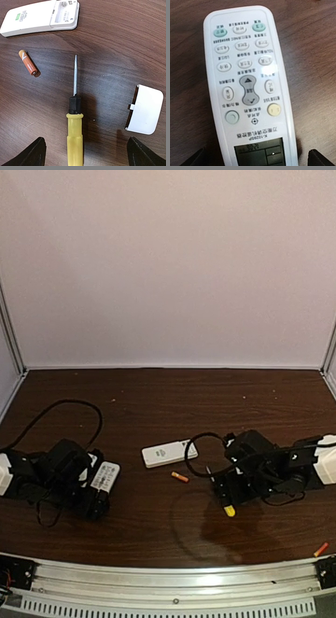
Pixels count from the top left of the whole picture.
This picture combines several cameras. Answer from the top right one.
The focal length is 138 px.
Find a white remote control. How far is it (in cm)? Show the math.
Location: (249, 91)
Opposite edges: (211, 103), (287, 90)
Apparent size = √((287 − 211)² + (103 − 90)²) = 77 px
True size ≈ 4.7 cm
Depth = focal length × true size / apparent size = 138 × 4.7 / 77 = 8.4 cm
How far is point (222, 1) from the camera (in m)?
0.105
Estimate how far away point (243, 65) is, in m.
0.079
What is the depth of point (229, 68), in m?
0.079
